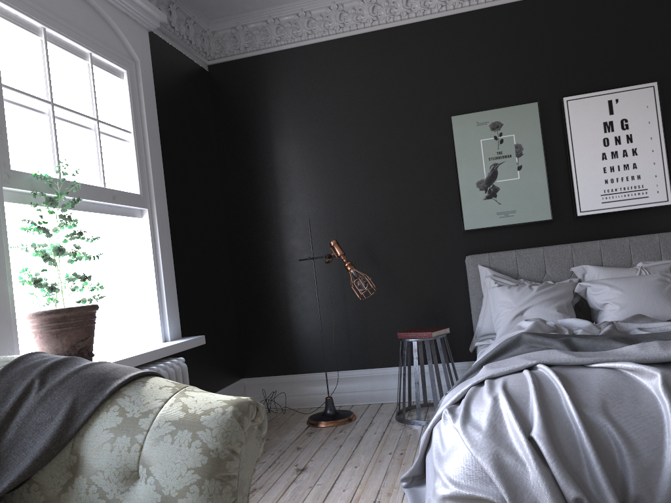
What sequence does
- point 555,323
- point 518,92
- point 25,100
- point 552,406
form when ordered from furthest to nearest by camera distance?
point 518,92
point 555,323
point 25,100
point 552,406

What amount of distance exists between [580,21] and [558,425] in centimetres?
399

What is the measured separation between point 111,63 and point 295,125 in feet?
6.67

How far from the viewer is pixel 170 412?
1.63m

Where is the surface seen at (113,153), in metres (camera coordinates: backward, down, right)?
(-3.97, -0.75, -1.51)

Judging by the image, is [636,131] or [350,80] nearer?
[636,131]

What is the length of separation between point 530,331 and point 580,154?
2177mm

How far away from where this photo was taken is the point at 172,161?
16.2ft

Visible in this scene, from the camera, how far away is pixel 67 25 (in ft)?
11.8

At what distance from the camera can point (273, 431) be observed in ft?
16.2

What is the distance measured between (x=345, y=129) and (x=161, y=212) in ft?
6.76

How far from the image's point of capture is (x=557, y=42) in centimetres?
515

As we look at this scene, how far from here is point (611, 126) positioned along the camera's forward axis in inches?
198

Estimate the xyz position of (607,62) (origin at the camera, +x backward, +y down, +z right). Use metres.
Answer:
(-5.07, -1.75, 2.37)

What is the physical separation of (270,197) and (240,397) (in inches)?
166

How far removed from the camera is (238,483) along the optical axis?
5.16 feet

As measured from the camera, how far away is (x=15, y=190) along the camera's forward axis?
307 cm

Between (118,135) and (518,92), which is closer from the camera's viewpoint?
(118,135)

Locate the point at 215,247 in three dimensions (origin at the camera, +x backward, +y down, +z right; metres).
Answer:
(-5.59, -0.15, -1.16)

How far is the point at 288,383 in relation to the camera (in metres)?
5.72

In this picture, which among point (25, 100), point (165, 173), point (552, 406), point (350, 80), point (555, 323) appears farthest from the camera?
point (350, 80)

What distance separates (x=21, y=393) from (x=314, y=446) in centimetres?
298
